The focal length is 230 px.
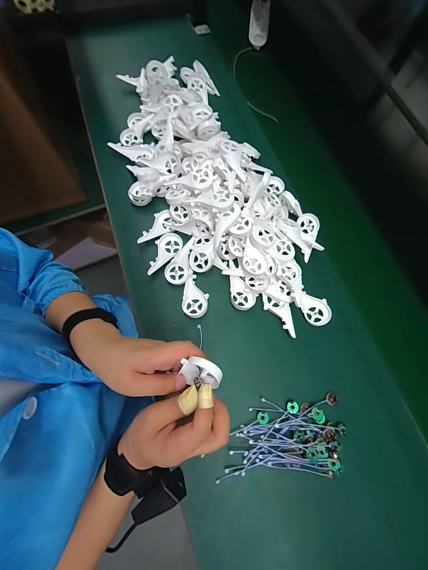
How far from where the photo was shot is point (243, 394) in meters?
0.381

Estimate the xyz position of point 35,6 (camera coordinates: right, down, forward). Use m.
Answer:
(-0.489, -0.762, 0.641)

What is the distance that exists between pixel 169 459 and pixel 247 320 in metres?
0.233

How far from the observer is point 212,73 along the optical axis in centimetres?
63.0

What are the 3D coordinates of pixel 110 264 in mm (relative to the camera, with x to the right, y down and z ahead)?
(-504, -97, 1140)

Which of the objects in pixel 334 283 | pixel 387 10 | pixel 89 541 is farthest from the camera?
pixel 387 10

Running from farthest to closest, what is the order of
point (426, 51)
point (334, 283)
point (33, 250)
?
point (426, 51), point (334, 283), point (33, 250)

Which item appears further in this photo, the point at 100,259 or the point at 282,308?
the point at 100,259

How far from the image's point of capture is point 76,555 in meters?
0.283

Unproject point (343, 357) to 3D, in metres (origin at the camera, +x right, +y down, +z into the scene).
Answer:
(0.226, 0.126, 0.410)

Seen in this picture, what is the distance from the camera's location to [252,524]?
0.332 m

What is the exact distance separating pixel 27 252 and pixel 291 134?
0.816m

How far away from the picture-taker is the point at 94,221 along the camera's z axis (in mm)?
935

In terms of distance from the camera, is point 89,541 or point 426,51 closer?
point 89,541

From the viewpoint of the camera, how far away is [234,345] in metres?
0.402

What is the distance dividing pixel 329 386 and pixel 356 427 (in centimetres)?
6.8

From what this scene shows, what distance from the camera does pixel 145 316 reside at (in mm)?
407

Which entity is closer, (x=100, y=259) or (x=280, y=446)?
(x=280, y=446)

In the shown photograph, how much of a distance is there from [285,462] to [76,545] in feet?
0.944

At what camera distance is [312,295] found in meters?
0.430

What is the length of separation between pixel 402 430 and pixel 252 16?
103.0 cm

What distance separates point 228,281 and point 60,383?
0.940ft

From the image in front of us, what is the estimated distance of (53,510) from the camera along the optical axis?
0.217 m
